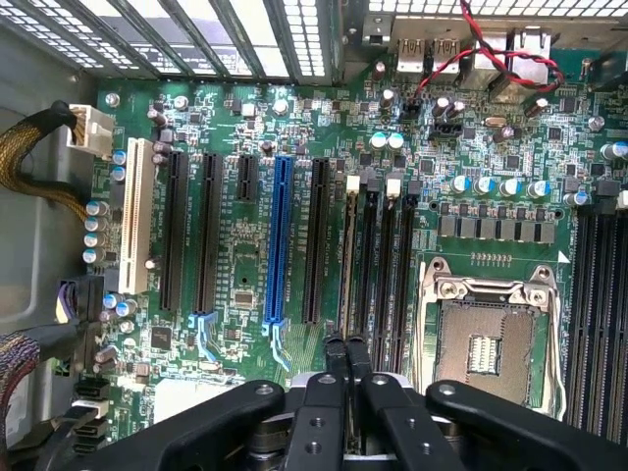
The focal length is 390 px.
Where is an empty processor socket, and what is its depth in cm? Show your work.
Position in the image: (486, 343)
Edges: (439, 347), (529, 355)
Span in the image = sqrt((529 - 439)**2 + (355 - 347)**2) = 90 px
Physical span ~ 4.8 cm
Distance = focal length * physical span / span in the image = 390 * 4.8 / 90 = 20.8 cm
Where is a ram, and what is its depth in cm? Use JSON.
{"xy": [348, 250], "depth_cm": 21.1}
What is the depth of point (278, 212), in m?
0.209
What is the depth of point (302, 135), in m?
0.217
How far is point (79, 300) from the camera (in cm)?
20.6
